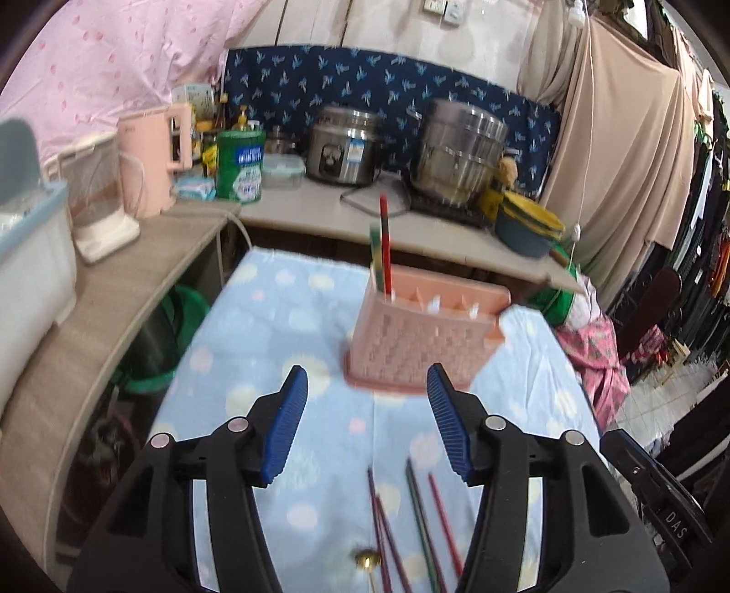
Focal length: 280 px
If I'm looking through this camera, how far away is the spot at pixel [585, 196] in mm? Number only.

905

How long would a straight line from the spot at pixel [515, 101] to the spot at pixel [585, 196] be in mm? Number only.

511

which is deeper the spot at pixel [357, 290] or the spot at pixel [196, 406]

spot at pixel [357, 290]

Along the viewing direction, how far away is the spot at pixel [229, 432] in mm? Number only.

68

